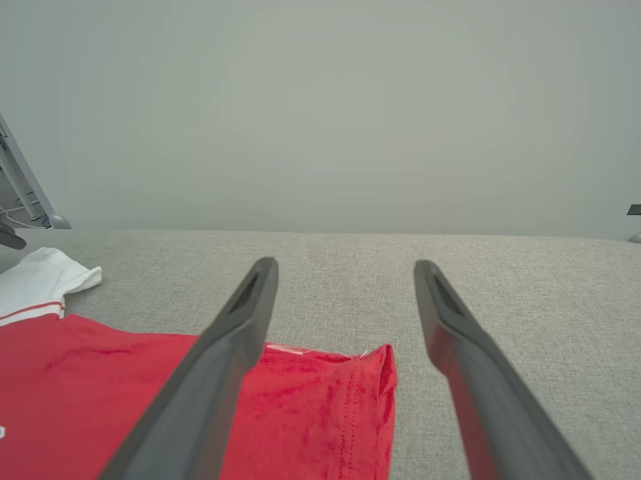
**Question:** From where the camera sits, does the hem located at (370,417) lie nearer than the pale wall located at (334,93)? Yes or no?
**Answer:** yes

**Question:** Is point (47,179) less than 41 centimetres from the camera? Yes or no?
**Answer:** no

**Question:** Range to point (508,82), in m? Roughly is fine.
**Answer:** 0.46 metres

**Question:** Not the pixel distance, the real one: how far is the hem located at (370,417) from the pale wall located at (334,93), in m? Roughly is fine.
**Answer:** 0.45 metres

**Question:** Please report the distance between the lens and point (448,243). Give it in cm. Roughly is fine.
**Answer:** 37 centimetres

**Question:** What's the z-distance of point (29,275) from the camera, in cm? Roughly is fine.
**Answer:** 34 centimetres

